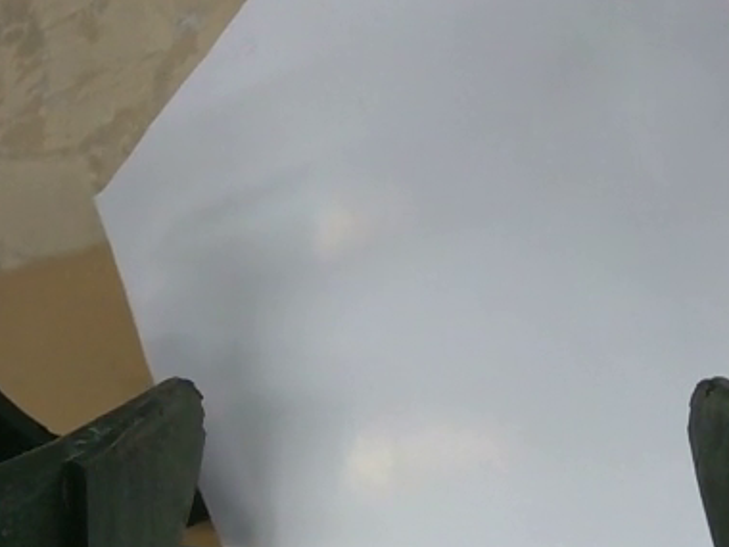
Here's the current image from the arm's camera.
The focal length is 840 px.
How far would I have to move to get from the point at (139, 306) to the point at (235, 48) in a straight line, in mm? 135
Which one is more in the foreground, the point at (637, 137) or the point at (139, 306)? point at (637, 137)
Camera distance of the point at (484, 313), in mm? 324
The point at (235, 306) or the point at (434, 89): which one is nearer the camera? point at (434, 89)
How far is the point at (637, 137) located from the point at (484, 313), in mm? 88
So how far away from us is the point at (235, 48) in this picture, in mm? 405
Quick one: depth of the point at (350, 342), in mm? 359
